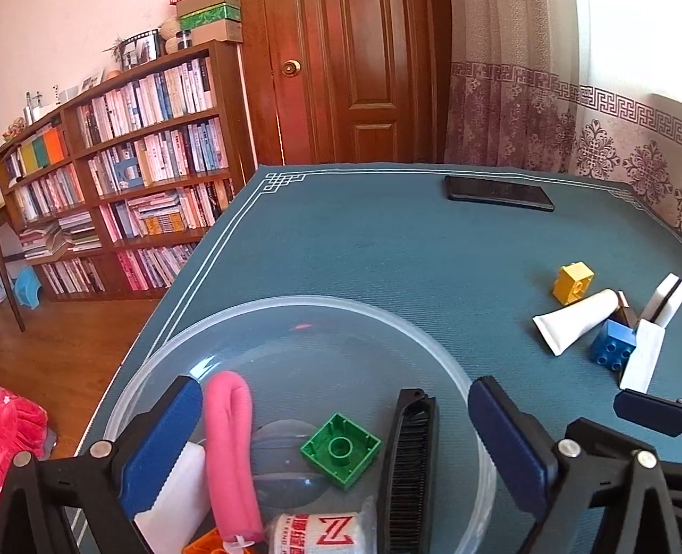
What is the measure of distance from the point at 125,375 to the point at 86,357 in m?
1.428

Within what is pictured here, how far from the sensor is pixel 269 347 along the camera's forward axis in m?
0.234

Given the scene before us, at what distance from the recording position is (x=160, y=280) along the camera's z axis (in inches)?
57.94

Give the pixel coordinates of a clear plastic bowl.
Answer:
(287, 313)

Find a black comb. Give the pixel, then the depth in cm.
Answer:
(406, 470), 14.6 cm

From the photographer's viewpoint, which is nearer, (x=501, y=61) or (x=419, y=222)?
(x=419, y=222)

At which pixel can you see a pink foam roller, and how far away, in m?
(229, 448), 0.149 m

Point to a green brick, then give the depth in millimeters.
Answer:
(341, 448), 159 millimeters

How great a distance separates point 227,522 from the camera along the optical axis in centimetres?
11.3

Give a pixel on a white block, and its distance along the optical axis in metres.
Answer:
[176, 513], 0.113 metres

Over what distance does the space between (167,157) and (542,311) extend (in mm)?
1358

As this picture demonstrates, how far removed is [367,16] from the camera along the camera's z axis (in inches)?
37.18

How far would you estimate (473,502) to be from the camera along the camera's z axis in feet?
0.386

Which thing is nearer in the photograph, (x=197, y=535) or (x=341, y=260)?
(x=197, y=535)

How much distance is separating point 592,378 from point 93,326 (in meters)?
1.904

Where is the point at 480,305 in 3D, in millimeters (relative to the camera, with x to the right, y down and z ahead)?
(121, 24, 264)

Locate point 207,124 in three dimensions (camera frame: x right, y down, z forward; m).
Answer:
(-0.502, -0.582, 1.069)

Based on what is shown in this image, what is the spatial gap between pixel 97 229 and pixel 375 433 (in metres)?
1.660

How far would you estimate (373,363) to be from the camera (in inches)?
8.64

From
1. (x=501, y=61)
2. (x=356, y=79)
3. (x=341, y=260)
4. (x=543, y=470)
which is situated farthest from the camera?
(x=356, y=79)

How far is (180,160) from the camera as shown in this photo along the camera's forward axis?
1150 mm

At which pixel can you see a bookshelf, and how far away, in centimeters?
(139, 171), 115.8 centimeters

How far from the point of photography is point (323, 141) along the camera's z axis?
1.242 metres
